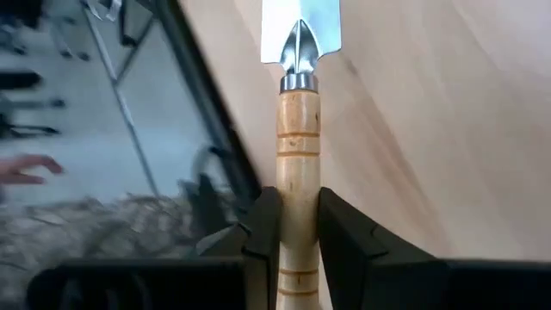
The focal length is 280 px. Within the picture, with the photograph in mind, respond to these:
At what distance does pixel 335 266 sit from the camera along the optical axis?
82 mm

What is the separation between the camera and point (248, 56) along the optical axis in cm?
18.5

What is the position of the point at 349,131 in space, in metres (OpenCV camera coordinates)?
(0.040, -0.012, 0.149)

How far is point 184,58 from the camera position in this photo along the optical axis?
221mm

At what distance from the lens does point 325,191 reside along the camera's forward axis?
102 millimetres

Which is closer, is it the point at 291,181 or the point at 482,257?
the point at 291,181

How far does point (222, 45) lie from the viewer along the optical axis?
7.83 inches

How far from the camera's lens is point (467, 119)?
0.382ft

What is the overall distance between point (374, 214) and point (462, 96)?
69mm

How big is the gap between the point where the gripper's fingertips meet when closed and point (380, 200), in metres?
0.057

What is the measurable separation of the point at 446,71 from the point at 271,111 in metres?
0.098

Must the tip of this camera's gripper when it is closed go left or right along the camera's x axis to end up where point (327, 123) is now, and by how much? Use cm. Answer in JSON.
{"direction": "right", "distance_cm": 1.9}

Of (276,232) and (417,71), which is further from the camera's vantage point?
(417,71)

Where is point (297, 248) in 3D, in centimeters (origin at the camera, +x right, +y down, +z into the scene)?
(0.8, 3.3, 9.7)

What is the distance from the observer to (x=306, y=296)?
0.097m

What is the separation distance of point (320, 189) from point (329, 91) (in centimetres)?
7.0

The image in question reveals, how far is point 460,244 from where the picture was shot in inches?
4.88

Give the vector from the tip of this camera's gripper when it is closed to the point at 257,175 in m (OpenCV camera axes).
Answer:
(-0.022, -0.004, 0.087)

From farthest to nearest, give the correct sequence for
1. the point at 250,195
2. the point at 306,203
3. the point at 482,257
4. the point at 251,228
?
the point at 250,195 → the point at 482,257 → the point at 306,203 → the point at 251,228

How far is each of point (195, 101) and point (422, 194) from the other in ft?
0.557

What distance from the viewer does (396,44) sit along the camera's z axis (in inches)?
5.09

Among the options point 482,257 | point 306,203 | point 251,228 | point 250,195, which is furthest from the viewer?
point 250,195

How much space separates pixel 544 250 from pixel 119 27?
1.145 ft

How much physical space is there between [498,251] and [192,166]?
0.198 metres

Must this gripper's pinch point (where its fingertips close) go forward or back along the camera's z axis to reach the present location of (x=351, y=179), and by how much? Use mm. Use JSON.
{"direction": "forward", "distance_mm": 43}

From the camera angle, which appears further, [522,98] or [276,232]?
[522,98]

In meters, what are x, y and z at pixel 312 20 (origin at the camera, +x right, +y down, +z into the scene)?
(0.014, -0.050, 0.104)
